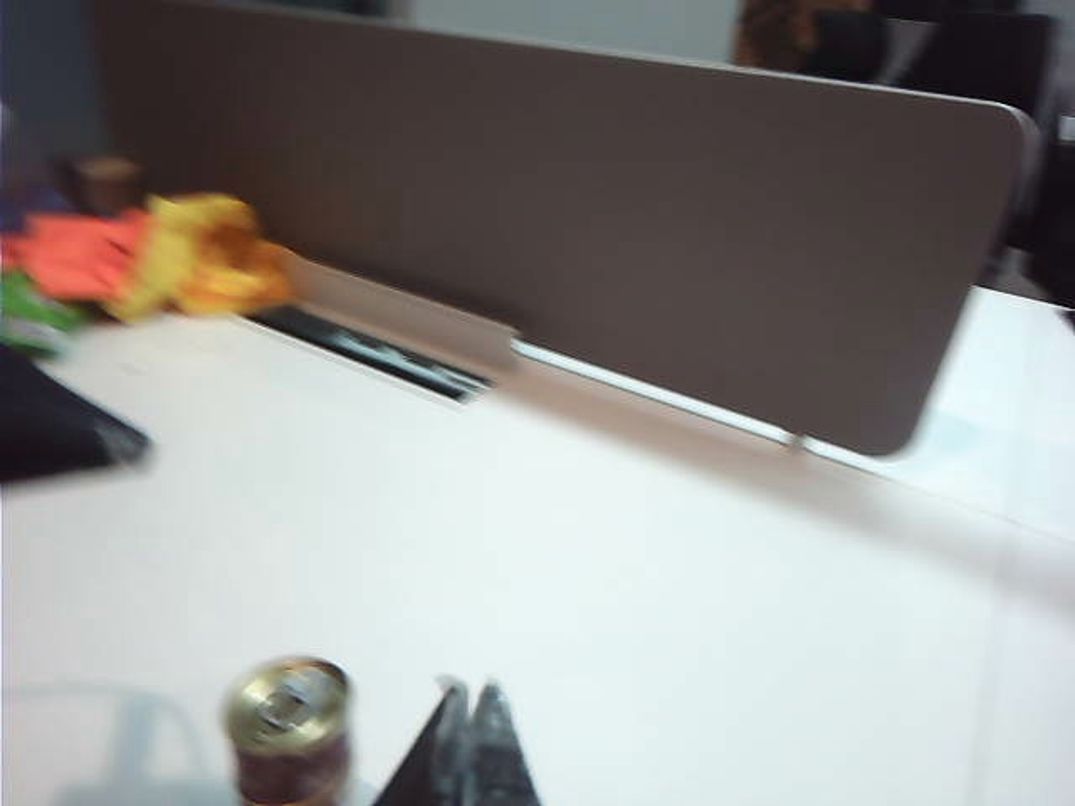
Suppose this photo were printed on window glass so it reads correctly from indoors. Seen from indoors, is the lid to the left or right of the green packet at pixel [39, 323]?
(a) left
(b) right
b
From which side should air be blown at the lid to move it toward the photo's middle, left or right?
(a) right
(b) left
b
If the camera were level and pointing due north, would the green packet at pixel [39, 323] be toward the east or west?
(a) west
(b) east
a
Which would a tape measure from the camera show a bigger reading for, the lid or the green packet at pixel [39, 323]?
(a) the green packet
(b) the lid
a
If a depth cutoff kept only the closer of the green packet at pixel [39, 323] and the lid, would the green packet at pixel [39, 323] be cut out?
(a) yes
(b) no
a
